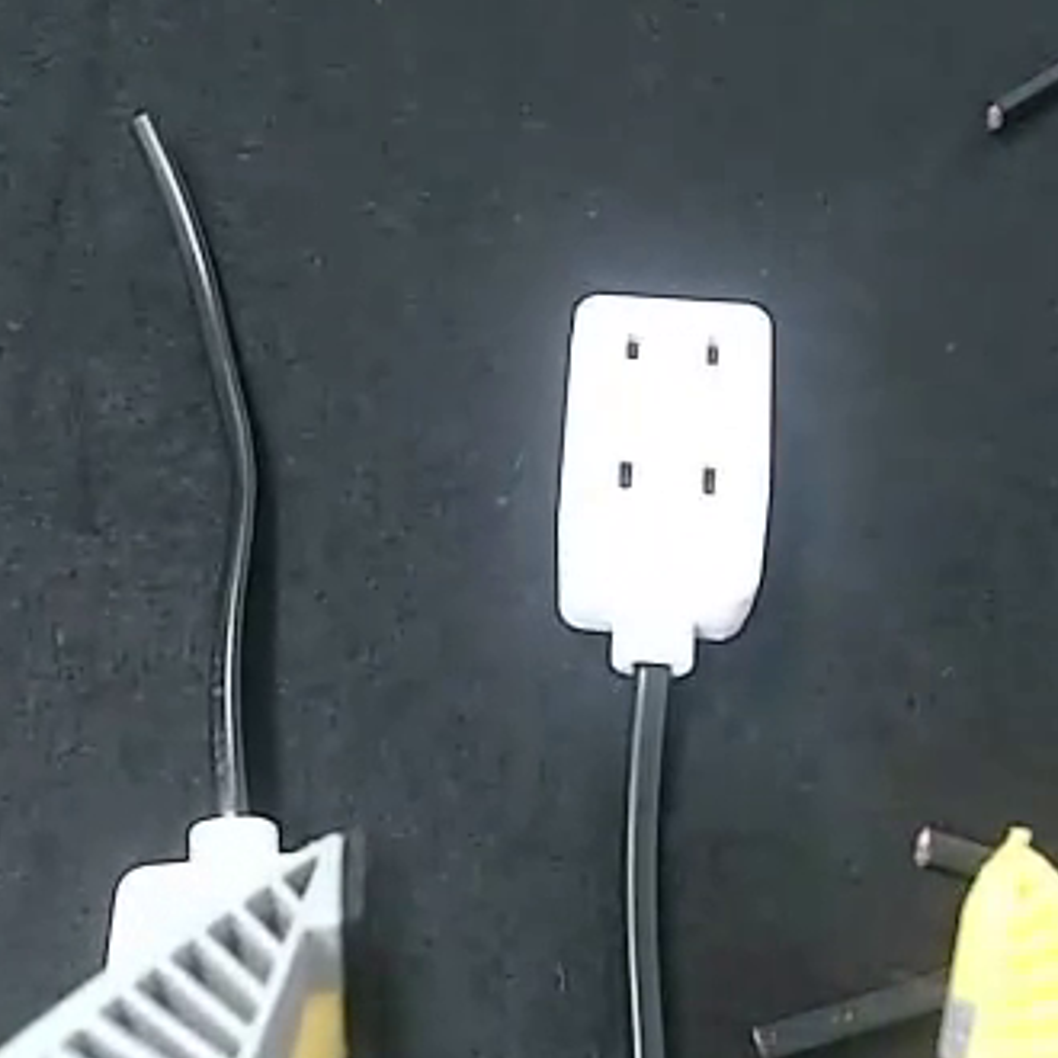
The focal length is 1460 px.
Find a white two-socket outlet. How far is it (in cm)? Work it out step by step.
Pixel: (671, 376)
Opposite edges: (654, 660), (676, 298)
Apparent size = √((676 - 654)² + (660 - 298)²) = 363 px
Actual size ≈ 5.3 cm
Distance = focal length × actual size / apparent size = 1460 × 5.3 / 363 = 21.3 cm
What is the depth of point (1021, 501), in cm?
22.3
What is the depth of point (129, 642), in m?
0.213
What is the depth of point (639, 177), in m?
0.248
